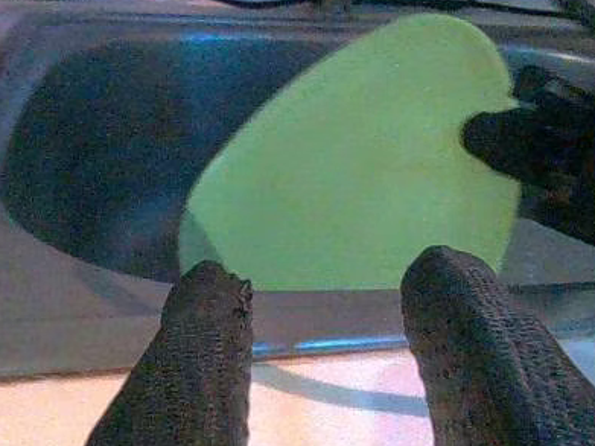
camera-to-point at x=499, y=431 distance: 6.5 centimetres
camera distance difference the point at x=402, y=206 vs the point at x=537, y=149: 4.1 centimetres
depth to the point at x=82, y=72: 42.5 centimetres
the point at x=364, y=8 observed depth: 58.4 centimetres
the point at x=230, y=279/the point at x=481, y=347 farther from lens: the point at x=230, y=279
